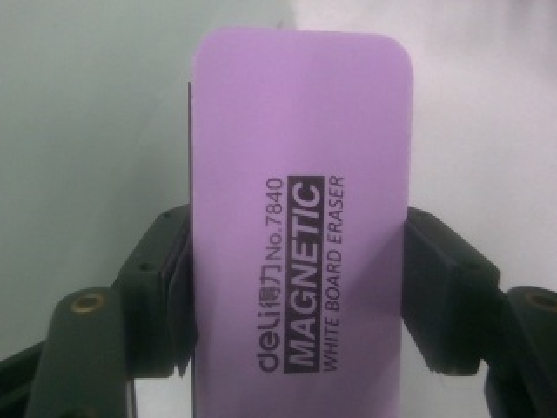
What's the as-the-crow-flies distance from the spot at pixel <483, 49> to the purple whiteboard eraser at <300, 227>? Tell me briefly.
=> About 8.2 inches, straight-line.
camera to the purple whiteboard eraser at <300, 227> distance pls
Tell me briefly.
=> I'd estimate 3.0 inches.
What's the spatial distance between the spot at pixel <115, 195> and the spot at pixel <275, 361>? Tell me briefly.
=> Best guess: 5.6 inches.
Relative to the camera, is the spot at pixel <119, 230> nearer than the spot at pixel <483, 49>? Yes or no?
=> Yes.
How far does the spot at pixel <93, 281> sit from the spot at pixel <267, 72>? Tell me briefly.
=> Straight line: 5.4 inches.
